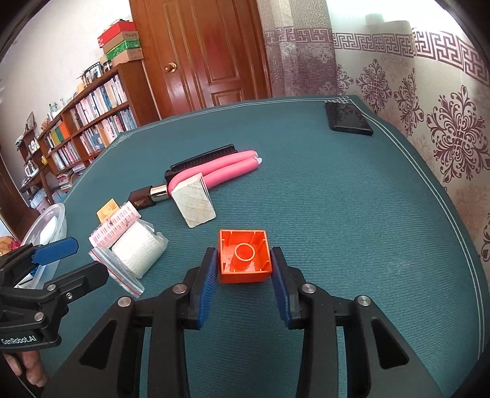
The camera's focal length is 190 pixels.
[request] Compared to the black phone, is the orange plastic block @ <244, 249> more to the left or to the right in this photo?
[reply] Left
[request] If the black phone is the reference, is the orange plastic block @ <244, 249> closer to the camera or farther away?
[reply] Closer
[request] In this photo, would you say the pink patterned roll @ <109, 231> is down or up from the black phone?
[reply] Down
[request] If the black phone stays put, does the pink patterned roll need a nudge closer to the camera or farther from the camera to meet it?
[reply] Farther
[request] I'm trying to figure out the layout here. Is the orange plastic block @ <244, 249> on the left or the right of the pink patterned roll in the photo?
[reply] Right
